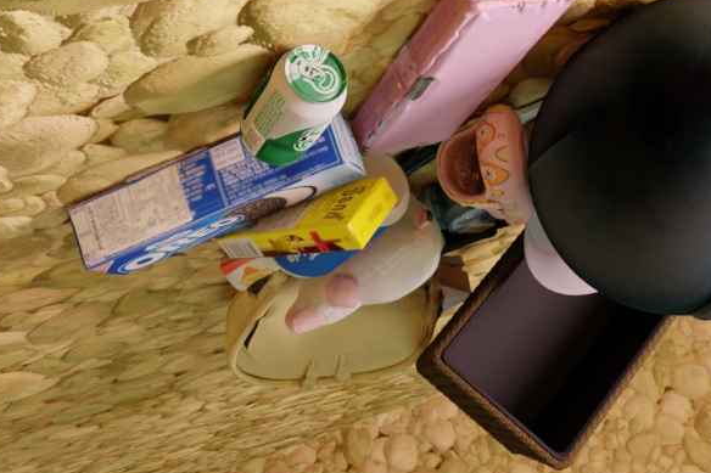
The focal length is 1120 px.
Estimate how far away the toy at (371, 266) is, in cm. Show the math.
Opposite edges: (292, 331), (438, 225)
Physical size: about 17.7 cm
Apparent size = sqrt((438 - 292)^2 + (331 - 225)^2) = 180 px
Depth = focal length * physical size / apparent size = 1120 * 17.7 / 180 = 110.1 cm
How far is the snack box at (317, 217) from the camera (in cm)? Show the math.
Opposite edges: (230, 257), (393, 190)
Physical size: about 14.1 cm
Apparent size = sqrt((393 - 230)^2 + (257 - 190)^2) = 176 px
Depth = focal length * physical size / apparent size = 1120 * 14.1 / 176 = 89.7 cm
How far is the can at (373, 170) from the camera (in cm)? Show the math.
Opposite edges: (398, 163), (296, 277)
Physical size: about 13.6 cm
Apparent size = sqrt((398 - 296)^2 + (277 - 163)^2) = 153 px
Depth = focal length * physical size / apparent size = 1120 * 13.6 / 153 = 99.6 cm
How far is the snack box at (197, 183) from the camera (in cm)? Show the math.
Opposite edges: (77, 245), (351, 133)
Physical size: about 23.1 cm
Apparent size = sqrt((351 - 77)^2 + (245 - 133)^2) = 296 px
Depth = focal length * physical size / apparent size = 1120 * 23.1 / 296 = 87.4 cm
